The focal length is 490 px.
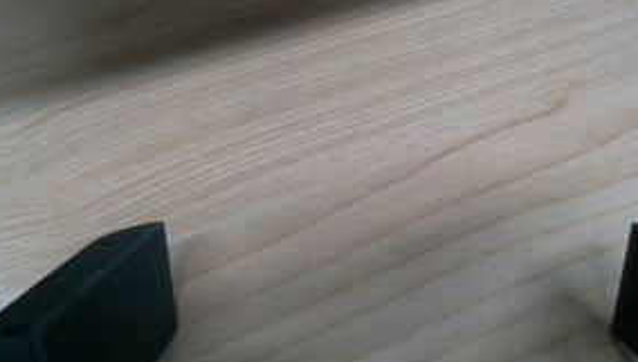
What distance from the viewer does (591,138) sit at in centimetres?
14.3

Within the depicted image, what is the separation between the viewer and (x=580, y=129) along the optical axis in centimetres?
14.5

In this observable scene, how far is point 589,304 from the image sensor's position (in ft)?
0.374

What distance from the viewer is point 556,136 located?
0.474 ft

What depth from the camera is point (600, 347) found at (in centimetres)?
9.9
